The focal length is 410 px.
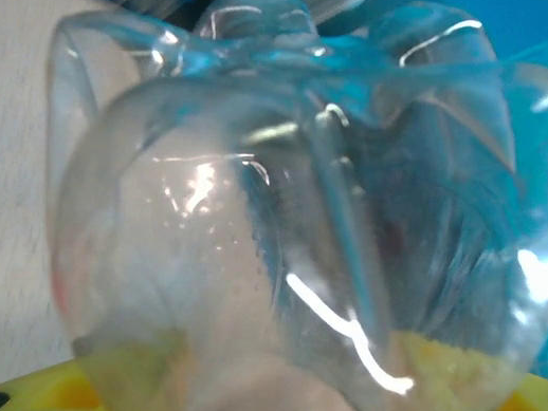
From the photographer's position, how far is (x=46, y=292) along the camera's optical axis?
1.146 feet

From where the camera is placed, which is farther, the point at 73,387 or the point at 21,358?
the point at 21,358

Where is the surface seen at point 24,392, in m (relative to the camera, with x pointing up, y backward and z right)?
(-0.029, -0.064, -0.039)

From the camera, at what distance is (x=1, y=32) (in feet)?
1.30

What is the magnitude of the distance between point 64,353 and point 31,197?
0.14 meters

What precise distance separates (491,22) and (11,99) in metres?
0.64

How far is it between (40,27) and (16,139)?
152mm

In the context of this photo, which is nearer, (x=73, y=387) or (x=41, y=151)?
(x=73, y=387)

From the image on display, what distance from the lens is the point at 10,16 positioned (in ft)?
1.36

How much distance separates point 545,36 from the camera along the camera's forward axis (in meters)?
0.57

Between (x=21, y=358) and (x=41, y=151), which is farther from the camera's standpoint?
(x=41, y=151)

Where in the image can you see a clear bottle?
(308,247)

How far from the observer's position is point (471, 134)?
18.8 centimetres

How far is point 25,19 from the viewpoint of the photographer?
42.9 centimetres

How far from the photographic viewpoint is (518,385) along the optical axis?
0.219ft

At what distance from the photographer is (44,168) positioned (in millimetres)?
383

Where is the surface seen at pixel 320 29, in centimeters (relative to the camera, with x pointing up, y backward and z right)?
(31.2, -72.4, 8.2)

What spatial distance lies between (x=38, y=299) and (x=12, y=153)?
0.433ft
